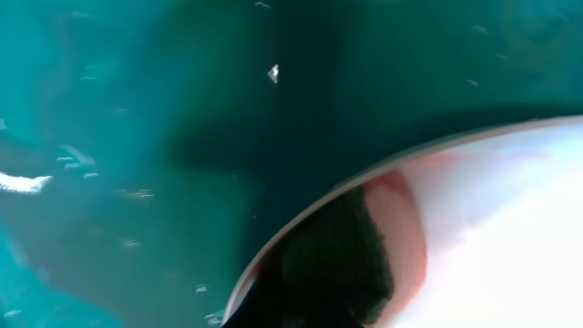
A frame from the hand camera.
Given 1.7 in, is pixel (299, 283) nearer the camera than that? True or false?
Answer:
False.
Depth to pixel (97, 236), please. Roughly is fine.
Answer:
Approximately 4 in.
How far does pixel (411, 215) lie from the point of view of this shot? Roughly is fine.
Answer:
Approximately 4 in.
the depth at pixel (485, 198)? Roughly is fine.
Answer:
Approximately 4 in.
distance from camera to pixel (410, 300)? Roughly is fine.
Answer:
Approximately 4 in.
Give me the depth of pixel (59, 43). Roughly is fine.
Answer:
Approximately 3 in.
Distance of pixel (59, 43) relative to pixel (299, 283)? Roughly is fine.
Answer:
Approximately 4 in.
